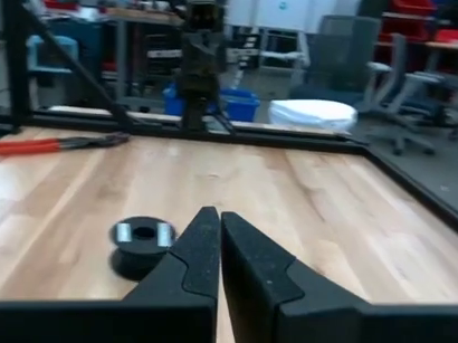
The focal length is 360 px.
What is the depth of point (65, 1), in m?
2.382
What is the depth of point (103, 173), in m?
0.563
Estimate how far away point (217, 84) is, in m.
0.727
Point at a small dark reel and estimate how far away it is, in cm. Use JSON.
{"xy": [143, 235], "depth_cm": 37.2}
